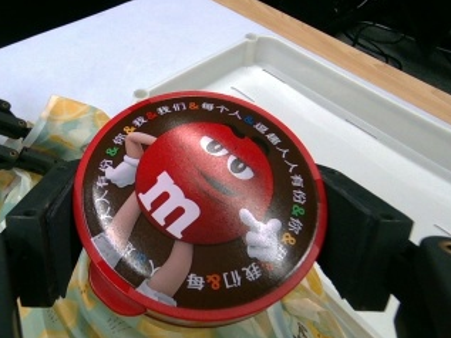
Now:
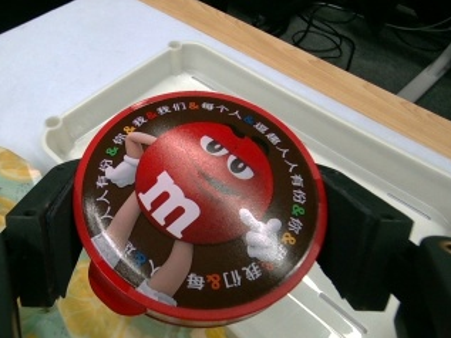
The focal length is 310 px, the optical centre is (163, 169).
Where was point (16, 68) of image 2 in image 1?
[96, 50]
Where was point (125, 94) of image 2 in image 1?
[200, 79]
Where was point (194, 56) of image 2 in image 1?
[268, 49]
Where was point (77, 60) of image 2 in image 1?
[152, 47]
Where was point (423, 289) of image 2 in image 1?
on the gripper
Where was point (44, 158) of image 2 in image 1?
hidden
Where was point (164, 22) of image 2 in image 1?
[233, 19]
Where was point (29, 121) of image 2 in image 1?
[109, 96]
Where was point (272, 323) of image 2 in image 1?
hidden
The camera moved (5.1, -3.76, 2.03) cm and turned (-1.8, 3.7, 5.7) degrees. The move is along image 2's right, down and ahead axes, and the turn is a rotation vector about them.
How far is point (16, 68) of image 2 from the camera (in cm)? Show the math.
Match in image 1: (96, 50)
Lens distortion: small
With the camera's turn undone = (96, 50) rotated by (1.8, -3.7, -5.7) degrees = (61, 45)
Shift in x = 61 − 16 = 45 px
Pixels from centre = 61 − 163 = -102 px
Depth = (focal length × move right − pixels from centre × move ahead) / shift = (310 × 5.1 − (-102) × 2.03) / 45 = (1581 − (-207.06)) / 45 = 1788.06 / 45 = 39.7 cm
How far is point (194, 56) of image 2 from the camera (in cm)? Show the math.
Match in image 1: (268, 49)
Lens distortion: small
With the camera's turn undone = (268, 49) rotated by (1.8, -3.7, -5.7) degrees = (235, 31)
Shift in x = 235 − 194 = 41 px
Pixels from centre = 235 − 163 = 72 px
Depth = (focal length × move right − pixels from centre × move ahead) / shift = (310 × 5.1 − 72 × 2.03) / 41 = (1581 − 146.16) / 41 = 1434.84 / 41 = 35.0 cm
